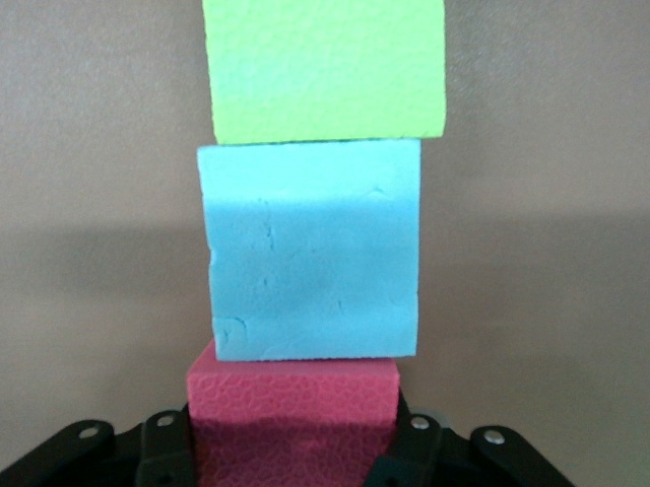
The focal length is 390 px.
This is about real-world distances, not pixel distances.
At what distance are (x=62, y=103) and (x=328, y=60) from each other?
4.69 inches

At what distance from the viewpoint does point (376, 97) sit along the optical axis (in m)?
0.095

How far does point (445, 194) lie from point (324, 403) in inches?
3.64

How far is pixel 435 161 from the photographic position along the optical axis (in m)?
0.154

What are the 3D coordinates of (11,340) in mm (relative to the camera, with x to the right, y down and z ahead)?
(-142, 42, 175)

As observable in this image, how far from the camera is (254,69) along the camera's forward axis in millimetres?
94

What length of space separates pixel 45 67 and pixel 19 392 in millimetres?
143

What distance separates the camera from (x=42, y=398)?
0.181m

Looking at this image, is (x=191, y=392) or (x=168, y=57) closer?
(x=191, y=392)

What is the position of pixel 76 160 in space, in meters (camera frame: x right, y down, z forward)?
(-0.101, -0.035, 0.157)

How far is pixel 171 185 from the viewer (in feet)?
0.519

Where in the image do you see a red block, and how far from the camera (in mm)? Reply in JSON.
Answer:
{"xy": [296, 431], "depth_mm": 115}

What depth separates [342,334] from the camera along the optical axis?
111mm

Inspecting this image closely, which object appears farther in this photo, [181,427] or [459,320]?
[459,320]

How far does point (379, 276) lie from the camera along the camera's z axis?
10.6 cm

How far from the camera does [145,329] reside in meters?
0.172

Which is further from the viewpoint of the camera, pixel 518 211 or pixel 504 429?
pixel 518 211

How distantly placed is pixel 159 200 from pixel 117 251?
30 mm
